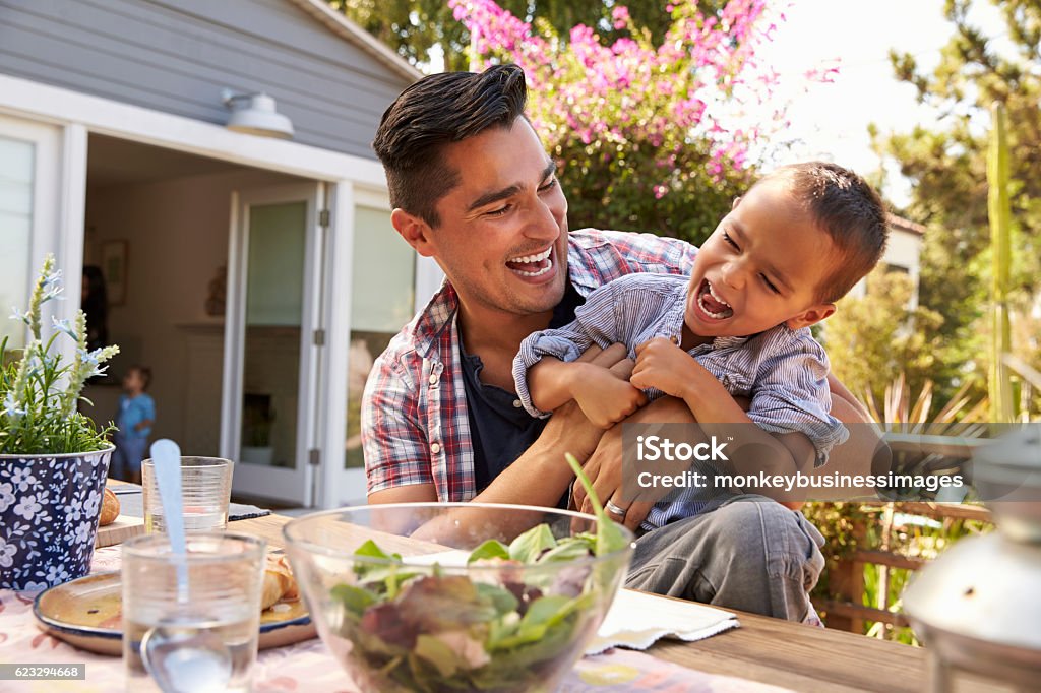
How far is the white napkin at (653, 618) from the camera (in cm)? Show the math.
Opposite edges: (594, 636), (738, 621)
Physical span ≈ 14.1 cm
Span in the image = √((738 − 594)² + (636 − 621)²) = 145 px
Focal length ≈ 920 px
Depth = focal length × physical span ÷ span in the image = 920 × 14.1 ÷ 145 = 89.5 cm
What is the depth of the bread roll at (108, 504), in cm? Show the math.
Opposite edges: (108, 487), (101, 527)
Physical span ≈ 5.7 cm
Span in the image = √((108 − 101)² + (527 − 487)²) = 41 px
Depth = focal length × physical span ÷ span in the image = 920 × 5.7 ÷ 41 = 127.9 cm
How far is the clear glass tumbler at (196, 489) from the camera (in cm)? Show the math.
Opposite edges: (142, 492), (231, 492)
Physical span ≈ 10.6 cm
Span in the image = 231 − 142 = 89 px
Depth = focal length × physical span ÷ span in the image = 920 × 10.6 ÷ 89 = 109.6 cm
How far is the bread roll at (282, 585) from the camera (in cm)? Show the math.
Opposite edges: (272, 553), (269, 609)
Physical span ≈ 5.4 cm
Span in the image = √((272 − 269)² + (609 − 553)²) = 56 px
Depth = focal length × physical span ÷ span in the image = 920 × 5.4 ÷ 56 = 88.7 cm
